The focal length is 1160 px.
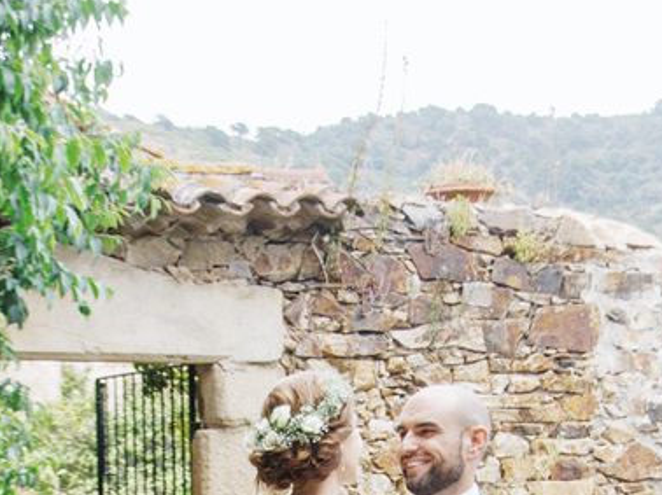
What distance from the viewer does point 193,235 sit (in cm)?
548

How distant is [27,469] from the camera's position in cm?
395

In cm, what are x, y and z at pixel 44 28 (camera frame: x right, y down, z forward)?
(-107, -81, 433)

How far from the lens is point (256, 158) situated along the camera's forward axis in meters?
12.4

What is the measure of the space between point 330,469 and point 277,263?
10.7ft

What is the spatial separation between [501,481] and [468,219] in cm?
138

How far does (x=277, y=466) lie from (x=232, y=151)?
1033cm

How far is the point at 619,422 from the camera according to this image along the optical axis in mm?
6339

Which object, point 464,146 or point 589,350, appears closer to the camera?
point 589,350

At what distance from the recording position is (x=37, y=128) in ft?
14.3

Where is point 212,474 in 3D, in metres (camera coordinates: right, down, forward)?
(-0.56, 1.07, 5.43)

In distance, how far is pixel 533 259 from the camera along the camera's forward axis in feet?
20.5

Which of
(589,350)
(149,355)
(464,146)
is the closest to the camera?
(149,355)

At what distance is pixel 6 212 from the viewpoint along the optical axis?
4.09m

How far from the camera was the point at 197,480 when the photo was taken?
5472 millimetres

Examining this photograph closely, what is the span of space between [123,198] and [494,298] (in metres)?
2.35

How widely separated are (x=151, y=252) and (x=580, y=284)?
242cm

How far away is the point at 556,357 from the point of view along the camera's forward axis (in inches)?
246

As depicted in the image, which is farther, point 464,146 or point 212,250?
point 464,146

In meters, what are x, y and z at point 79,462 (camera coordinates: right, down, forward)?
(-2.30, 1.97, 10.58)

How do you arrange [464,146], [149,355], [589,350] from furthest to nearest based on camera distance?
1. [464,146]
2. [589,350]
3. [149,355]

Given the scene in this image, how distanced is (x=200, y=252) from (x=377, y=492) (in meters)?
1.47

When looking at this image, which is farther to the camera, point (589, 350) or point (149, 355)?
point (589, 350)
